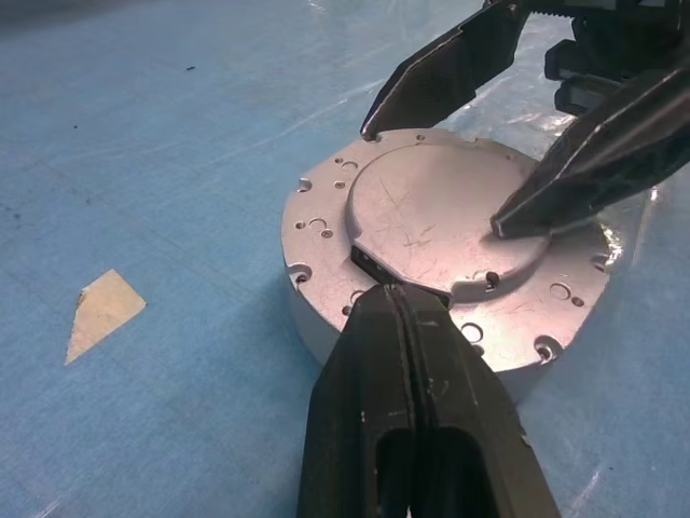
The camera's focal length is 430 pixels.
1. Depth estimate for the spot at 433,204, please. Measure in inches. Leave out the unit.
4.6
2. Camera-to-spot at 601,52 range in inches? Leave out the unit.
5.6
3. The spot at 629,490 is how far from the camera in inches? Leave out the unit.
4.4
